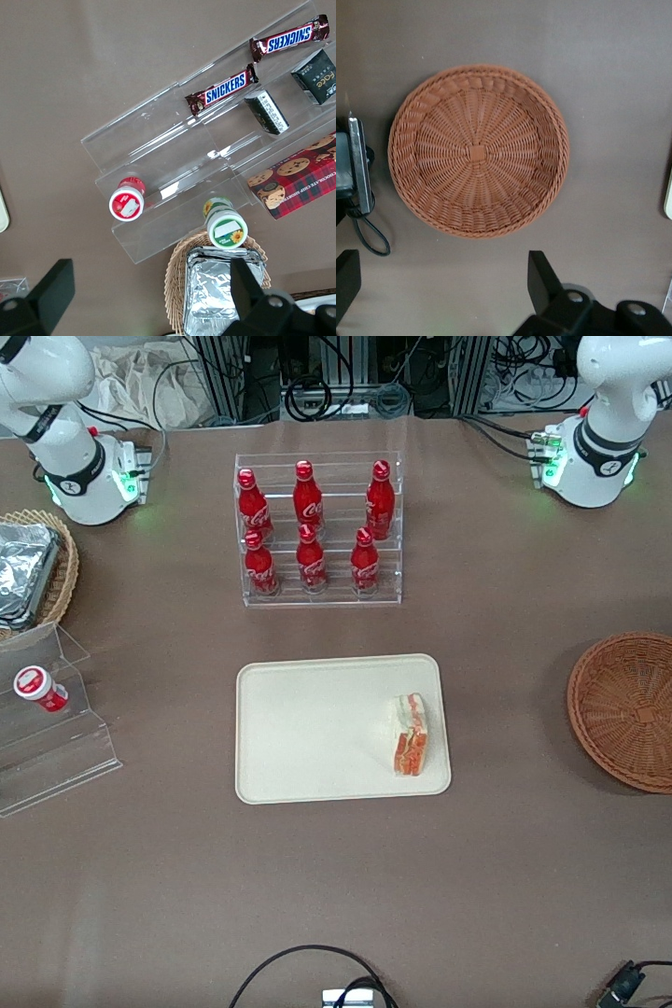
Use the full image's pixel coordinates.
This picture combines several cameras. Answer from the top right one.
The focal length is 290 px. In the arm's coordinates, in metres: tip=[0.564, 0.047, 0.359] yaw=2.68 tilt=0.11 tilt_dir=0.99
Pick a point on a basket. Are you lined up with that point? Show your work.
Basket: at (478, 150)
Where the gripper would land: (461, 139)
Error right in the image ≈ 0.029 m
Error up in the image ≈ -0.020 m
Image right, in the arm's axes = (cos(yaw), sin(yaw)) = (cos(2.68), sin(2.68)) = (-0.895, 0.445)
Image up, in the arm's axes = (-sin(yaw), cos(yaw)) = (-0.445, -0.895)
Move = error right × image right + error up × image up = 0.029 × (-0.895, 0.445) + (-0.020) × (-0.445, -0.895) = (-0.017, 0.031) m
Goal = tip + move = (0.564, 0.047) + (-0.017, 0.031) = (0.547, 0.078) m
Length of the move = √((-0.017)² + 0.031²) = 0.035 m
Lined up (within 0.02 m)? 0.035 ≥ 0.02, so no
